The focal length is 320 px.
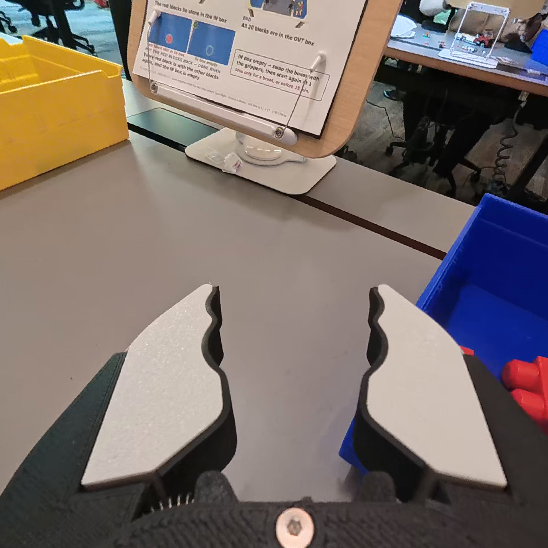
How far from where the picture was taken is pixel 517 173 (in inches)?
93.45

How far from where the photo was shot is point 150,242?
1.306ft

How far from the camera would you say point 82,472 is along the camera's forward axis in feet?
0.198

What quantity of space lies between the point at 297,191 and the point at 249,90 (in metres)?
0.144

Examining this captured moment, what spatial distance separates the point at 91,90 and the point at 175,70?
0.133 meters

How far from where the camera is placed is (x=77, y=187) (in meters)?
0.470

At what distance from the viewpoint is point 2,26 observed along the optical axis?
3264 mm

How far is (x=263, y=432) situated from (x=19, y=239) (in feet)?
1.145

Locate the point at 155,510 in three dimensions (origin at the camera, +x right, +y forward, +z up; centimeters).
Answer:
(-2.3, 6.0, -4.6)

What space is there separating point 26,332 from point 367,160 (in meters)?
2.399

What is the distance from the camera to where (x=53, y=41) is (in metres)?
3.285

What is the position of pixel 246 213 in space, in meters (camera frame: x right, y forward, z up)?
(-0.036, 0.456, 0.081)

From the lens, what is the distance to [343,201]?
499 mm

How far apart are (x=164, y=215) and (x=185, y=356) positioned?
0.383 metres

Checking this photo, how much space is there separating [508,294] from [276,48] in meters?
0.391

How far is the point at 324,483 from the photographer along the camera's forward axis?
21.6 centimetres

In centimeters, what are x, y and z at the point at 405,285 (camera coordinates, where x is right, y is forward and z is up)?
(15.9, 37.4, -1.5)

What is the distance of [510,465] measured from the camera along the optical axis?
5.6 cm
